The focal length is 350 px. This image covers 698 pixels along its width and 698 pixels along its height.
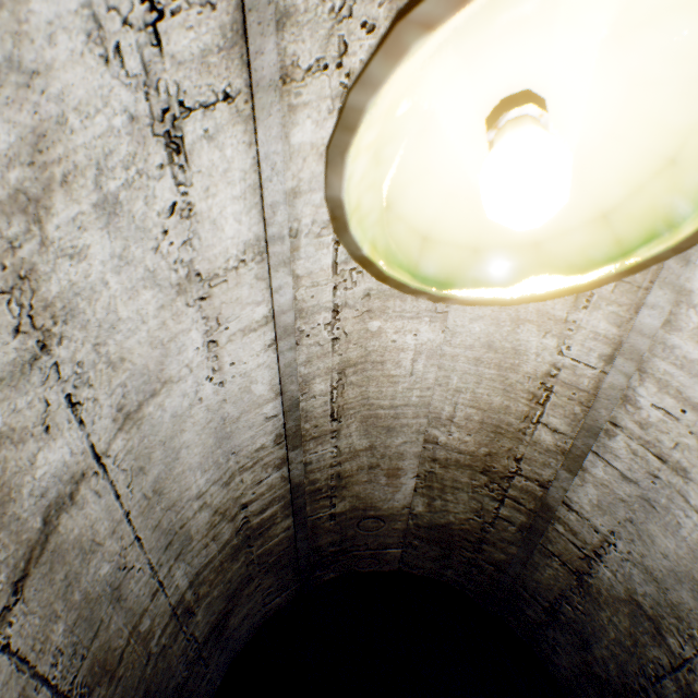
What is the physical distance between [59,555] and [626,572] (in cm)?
150

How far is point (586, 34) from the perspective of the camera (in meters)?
0.36

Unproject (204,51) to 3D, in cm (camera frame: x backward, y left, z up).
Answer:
(-57, 23, 48)

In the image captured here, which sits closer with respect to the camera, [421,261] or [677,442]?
[421,261]

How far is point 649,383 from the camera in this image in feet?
2.76

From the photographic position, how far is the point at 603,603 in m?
1.16

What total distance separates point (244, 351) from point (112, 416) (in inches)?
11.9

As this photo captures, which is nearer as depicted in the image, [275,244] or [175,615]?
[275,244]

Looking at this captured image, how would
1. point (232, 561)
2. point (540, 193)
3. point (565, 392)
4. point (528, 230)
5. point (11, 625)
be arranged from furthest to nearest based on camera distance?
point (232, 561) → point (565, 392) → point (11, 625) → point (528, 230) → point (540, 193)

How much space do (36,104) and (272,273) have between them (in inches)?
17.0

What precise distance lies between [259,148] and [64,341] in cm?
49

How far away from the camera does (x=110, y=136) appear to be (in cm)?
55

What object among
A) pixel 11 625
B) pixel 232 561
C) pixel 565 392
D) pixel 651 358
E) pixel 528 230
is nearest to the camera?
pixel 528 230

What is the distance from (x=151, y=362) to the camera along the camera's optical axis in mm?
739

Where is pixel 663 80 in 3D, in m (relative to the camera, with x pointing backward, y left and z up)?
(-0.38, -0.34, 0.29)

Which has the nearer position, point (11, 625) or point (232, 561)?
point (11, 625)

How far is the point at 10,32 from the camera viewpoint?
17.5 inches

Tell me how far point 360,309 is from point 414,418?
0.43 meters

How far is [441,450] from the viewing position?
3.90 feet

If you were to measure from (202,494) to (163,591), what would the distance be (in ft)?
1.03

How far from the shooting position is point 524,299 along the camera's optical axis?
0.60 metres

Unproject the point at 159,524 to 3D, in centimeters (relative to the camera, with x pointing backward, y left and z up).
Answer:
(-92, 50, -46)

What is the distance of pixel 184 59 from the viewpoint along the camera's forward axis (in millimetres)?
559
